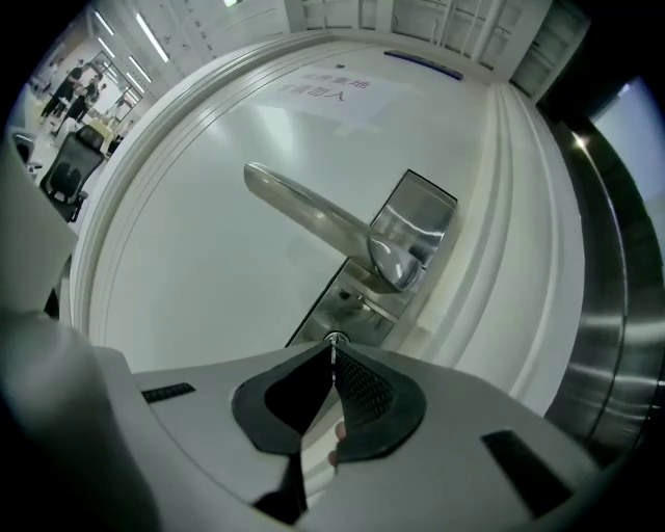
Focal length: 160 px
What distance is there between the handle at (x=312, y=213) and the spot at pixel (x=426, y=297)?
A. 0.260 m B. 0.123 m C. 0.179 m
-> B. 0.123 m
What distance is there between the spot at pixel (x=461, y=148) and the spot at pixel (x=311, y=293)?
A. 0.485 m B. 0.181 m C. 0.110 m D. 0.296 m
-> D. 0.296 m
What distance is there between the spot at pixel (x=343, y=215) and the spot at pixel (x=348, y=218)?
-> 0.003 m.
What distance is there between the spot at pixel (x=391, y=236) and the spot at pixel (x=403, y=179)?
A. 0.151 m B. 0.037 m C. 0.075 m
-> C. 0.075 m
